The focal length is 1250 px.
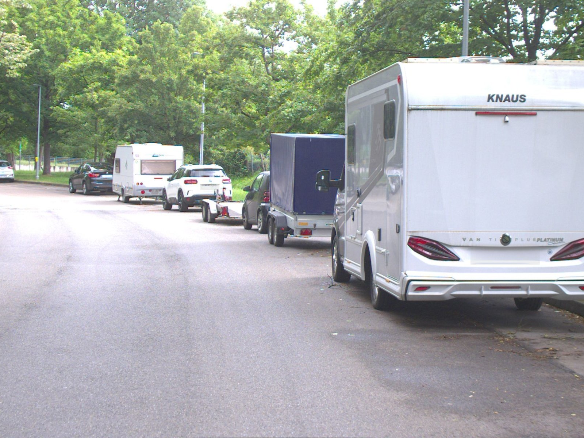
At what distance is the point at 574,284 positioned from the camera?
12887 mm

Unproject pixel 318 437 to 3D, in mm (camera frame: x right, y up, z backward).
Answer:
(156, -1302, -7524)

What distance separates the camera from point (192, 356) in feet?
35.4

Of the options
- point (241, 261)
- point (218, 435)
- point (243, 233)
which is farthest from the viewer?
point (243, 233)

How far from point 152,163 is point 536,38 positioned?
28037 millimetres

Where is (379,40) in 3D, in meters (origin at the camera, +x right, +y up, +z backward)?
(1.86, 3.76, -26.57)

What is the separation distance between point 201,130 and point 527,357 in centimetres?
5018

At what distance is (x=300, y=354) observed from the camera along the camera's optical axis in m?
11.0

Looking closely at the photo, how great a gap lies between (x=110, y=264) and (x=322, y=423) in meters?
14.0

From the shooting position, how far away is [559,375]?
33.7 feet

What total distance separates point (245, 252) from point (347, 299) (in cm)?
815

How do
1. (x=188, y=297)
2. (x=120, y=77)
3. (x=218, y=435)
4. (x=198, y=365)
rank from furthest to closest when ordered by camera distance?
(x=120, y=77)
(x=188, y=297)
(x=198, y=365)
(x=218, y=435)

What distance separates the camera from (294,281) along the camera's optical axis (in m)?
18.2

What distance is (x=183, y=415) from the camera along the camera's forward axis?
8176mm

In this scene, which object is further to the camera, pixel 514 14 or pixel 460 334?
pixel 514 14

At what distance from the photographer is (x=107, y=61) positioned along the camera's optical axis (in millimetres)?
66926

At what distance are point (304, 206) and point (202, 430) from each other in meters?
17.6

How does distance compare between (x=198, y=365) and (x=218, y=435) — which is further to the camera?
(x=198, y=365)

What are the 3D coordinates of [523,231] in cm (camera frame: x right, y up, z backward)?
(237, -13, -1283)

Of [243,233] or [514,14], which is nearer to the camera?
[514,14]

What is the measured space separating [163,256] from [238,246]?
291 cm

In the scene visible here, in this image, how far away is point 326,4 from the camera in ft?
157

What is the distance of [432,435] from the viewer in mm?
7625
